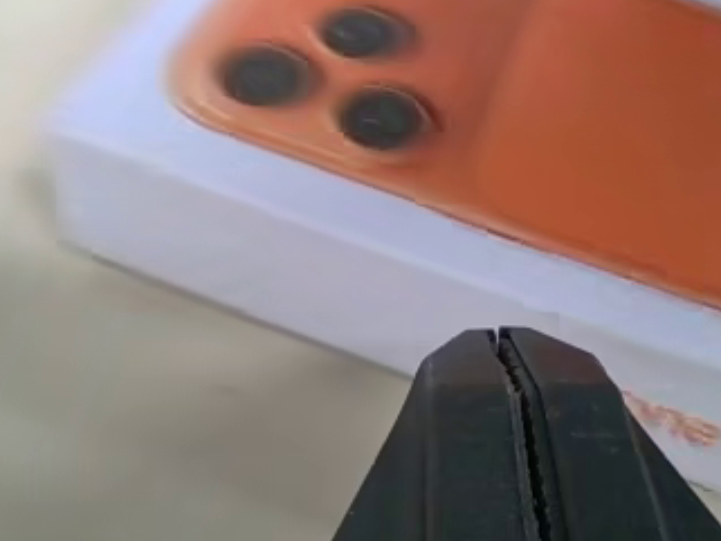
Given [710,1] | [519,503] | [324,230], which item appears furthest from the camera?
[710,1]

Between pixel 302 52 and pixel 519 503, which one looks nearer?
pixel 519 503

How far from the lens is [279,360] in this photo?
0.459 feet

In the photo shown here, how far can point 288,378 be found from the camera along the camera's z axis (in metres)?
0.138

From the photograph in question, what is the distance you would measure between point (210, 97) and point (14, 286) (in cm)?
4.4

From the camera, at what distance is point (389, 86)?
135mm

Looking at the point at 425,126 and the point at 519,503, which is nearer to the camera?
the point at 519,503

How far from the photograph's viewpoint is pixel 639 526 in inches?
2.44

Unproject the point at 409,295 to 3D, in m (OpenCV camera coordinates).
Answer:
(0.007, 0.003, 0.124)

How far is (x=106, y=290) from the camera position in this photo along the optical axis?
143mm

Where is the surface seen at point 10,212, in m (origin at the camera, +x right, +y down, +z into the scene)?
(-0.058, -0.010, 0.150)

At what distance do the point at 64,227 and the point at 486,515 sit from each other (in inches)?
4.05

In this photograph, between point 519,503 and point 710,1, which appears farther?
point 710,1

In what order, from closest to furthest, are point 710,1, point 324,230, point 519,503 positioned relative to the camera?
point 519,503 < point 324,230 < point 710,1

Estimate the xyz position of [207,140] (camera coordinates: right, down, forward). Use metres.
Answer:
(-0.021, -0.018, 0.127)

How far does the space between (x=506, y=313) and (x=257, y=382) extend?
42 mm

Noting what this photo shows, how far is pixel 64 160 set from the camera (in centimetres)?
13.0

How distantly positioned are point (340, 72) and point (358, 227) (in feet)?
0.095

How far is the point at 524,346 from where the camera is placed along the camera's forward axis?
0.284 feet

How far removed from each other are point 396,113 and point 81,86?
1.80 inches

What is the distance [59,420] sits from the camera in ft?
0.421

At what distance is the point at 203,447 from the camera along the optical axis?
129 mm
